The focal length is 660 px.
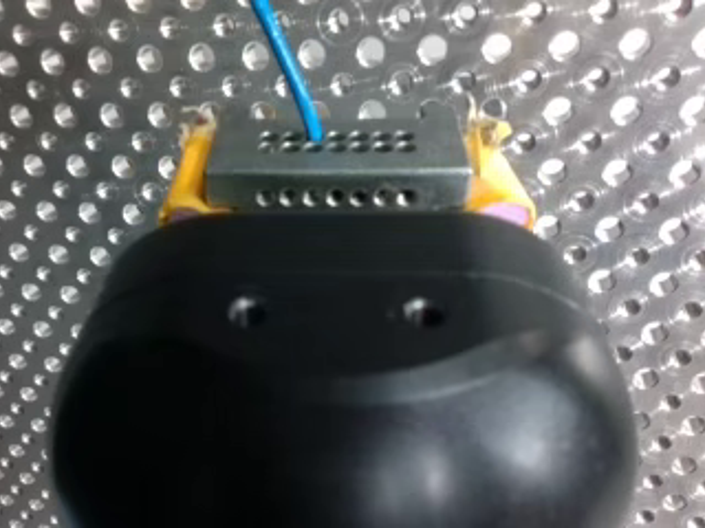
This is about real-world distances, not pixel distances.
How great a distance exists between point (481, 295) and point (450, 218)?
1.6cm

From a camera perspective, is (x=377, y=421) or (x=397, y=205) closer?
(x=377, y=421)

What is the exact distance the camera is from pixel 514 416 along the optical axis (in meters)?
0.070

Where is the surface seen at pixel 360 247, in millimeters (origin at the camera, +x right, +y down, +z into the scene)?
(1, -2, 86)

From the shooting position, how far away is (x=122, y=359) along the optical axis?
73mm

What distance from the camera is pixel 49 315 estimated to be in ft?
0.985

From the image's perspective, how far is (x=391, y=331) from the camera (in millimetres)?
73

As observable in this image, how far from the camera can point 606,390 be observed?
0.078m

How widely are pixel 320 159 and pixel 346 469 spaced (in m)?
0.066

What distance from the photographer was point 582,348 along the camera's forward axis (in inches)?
3.07

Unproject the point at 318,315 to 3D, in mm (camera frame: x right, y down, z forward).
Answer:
(-4, 6, 75)

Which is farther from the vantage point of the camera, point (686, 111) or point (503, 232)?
point (686, 111)

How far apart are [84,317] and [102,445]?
245mm

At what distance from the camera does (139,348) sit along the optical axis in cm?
7.2

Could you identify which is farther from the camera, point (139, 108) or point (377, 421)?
point (139, 108)

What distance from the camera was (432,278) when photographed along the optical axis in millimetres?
80

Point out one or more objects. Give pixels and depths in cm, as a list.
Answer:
- connector [338, 166]: 11.7 cm

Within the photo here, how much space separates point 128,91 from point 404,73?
0.104 metres
